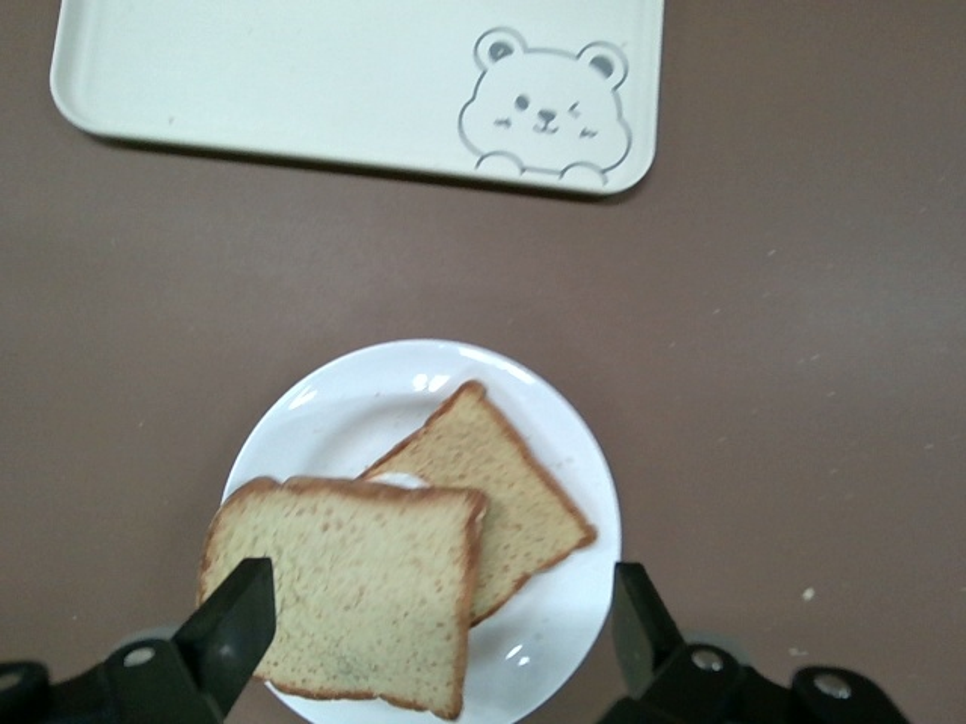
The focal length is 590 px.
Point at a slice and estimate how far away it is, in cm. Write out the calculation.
Position in the image: (378, 561)
Endpoints: (201, 574), (470, 606)
Size in the image = sqrt((470 - 201)^2 + (606 - 574)^2) = 271 px
True size ≈ 14.0 cm
Depth = focal length * true size / size in the image = 590 * 14.0 / 271 = 30.5 cm
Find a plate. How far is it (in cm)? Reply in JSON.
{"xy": [359, 403], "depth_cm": 34.3}
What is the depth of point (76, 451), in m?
0.351
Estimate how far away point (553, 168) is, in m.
0.387
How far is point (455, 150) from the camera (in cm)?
38.3
